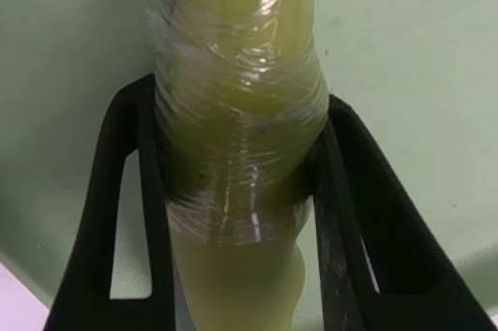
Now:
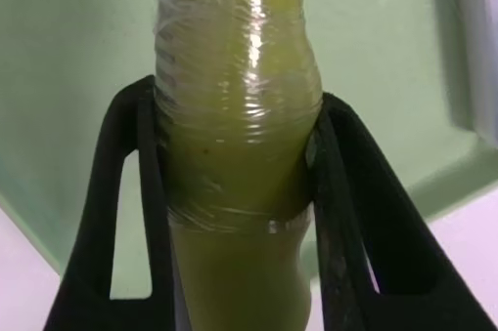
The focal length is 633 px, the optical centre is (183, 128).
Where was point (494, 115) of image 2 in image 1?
out of view
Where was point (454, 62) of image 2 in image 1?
out of view
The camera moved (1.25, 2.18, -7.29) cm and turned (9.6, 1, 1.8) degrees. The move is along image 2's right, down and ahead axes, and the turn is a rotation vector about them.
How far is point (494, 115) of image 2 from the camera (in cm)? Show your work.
In image 1: out of view, so can't triangulate
Estimated depth ≈ 19.4 cm
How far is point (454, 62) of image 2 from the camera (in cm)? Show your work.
In image 1: out of view, so can't triangulate
Estimated depth ≈ 20.0 cm
